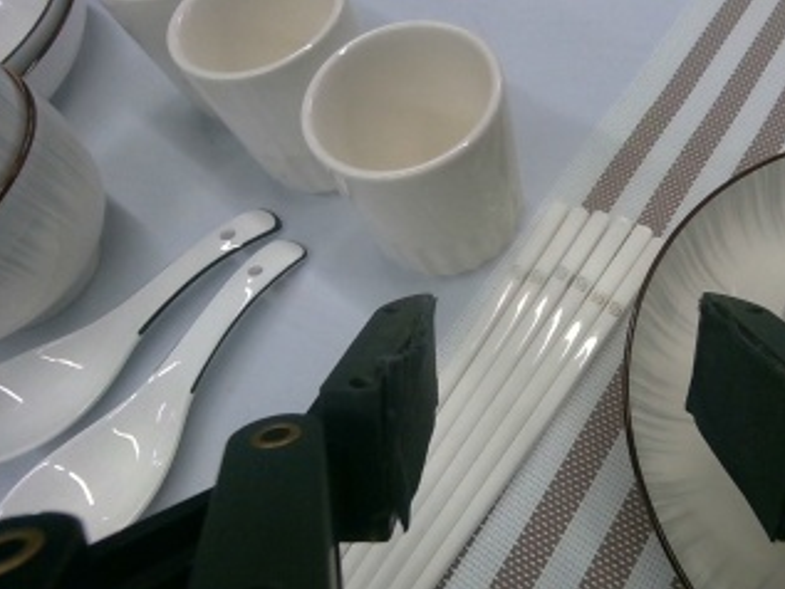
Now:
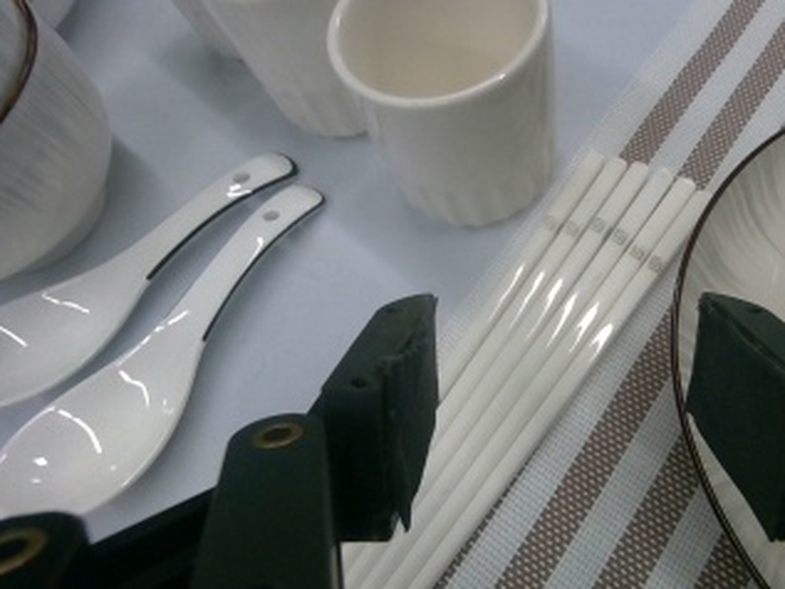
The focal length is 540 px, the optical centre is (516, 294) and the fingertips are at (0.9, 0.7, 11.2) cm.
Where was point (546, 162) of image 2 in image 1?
[511, 214]
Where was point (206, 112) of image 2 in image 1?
[195, 170]
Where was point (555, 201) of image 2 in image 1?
[523, 249]
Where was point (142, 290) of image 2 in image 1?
[134, 345]
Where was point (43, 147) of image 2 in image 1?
[39, 216]
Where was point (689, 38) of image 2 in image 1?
[648, 89]
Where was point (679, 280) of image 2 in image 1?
[631, 327]
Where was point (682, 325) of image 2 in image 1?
[633, 371]
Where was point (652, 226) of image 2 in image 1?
[612, 272]
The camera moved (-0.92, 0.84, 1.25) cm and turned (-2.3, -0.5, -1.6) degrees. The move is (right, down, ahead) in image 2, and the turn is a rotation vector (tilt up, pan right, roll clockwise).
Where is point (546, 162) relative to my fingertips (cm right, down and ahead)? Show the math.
Match in image 1: (511, 214)
Lens distortion: small
With the camera's turn undone = (511, 214) rotated by (2.3, 0.5, 1.6) degrees = (518, 192)
Disparity in y = 192 − 162 = 30 px
Pixels from centre = 192 − 294 = -102 px
Depth = (focal length × move down − pixels from centre × move ahead) ÷ disparity = (540 × 0.84 − (-102) × 1.25) ÷ 30 = (453.6 − (-127.5)) ÷ 30 = 581.1 ÷ 30 = 19.4 cm
Right of the camera = (x − centre x) × depth ÷ focal length = (546 − 516) × 19.4 ÷ 540 = 1.1 cm
Down from the camera = (y − centre y) × depth ÷ focal length = (162 − 294) × 19.4 ÷ 540 = -4.7 cm
From the fingertips = (right, down, depth) − fingertips = (1.1, -4.7, 19.4) − (0.9, 0.7, 11.2) = (0.2, -5.4, 8.2) cm
Is that point where the fingertips would close? no
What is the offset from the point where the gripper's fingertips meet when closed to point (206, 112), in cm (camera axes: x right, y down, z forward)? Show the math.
Match in image 1: (195, 170)
Lens distortion: small
With the camera's turn undone = (195, 170) rotated by (2.3, 0.5, 1.6) degrees = (202, 139)
Disparity in y = 139 − 112 = 27 px
Pixels from centre = 139 − 294 = -155 px
Depth = (focal length × move down − pixels from centre × move ahead) ÷ disparity = (540 × 0.84 − (-155) × 1.25) ÷ 27 = (453.6 − (-193.75)) ÷ 27 = 647.35 ÷ 27 = 24.0 cm
Right of the camera ≈ -13.9 cm
Down from the camera ≈ -8.2 cm
From the fingertips = (right, down, depth) − fingertips = (-13.9, -8.2, 24.0) − (0.9, 0.7, 11.2) = (-14.8, -8.9, 12.8) cm
Is that point where the fingertips would close? no
